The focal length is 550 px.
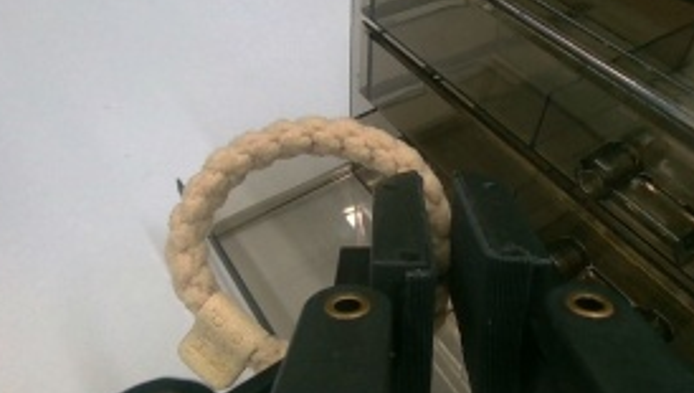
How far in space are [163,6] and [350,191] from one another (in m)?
0.186

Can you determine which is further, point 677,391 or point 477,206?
point 477,206

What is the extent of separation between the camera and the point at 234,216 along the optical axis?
0.215 meters

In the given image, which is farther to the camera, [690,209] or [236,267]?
[236,267]

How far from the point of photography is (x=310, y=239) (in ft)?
0.686

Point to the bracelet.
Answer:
(269, 155)

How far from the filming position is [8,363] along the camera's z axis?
17.7 cm

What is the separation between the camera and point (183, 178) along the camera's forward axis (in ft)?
0.764

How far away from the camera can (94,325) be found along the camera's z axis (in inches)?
7.37

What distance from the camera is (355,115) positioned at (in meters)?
0.218

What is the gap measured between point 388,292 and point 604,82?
76 mm

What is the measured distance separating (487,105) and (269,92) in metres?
0.148

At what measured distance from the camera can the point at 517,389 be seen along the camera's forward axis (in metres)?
0.075

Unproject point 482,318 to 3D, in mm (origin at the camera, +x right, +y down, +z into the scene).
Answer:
(18, 16, 74)

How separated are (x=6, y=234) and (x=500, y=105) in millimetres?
184

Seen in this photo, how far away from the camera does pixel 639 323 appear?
2.50 inches

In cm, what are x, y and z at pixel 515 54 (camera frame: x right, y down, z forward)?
(4.2, -3.5, 13.4)

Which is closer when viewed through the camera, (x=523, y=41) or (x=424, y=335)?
(x=424, y=335)
